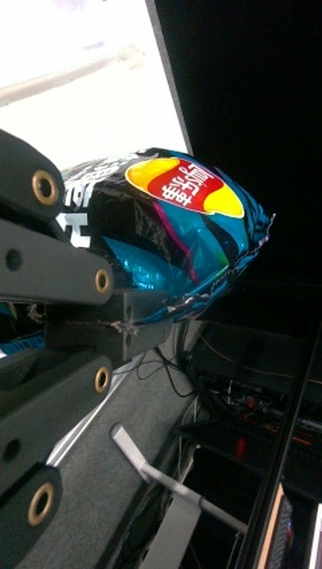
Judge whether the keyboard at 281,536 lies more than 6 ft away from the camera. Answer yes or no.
No
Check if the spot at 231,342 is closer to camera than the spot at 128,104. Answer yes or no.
No
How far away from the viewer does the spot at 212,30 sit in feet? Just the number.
3.6
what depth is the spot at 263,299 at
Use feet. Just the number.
5.1
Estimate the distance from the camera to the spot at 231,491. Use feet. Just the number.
5.4
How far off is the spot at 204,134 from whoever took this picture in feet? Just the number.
4.3
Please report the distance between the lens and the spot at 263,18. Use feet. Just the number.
3.2
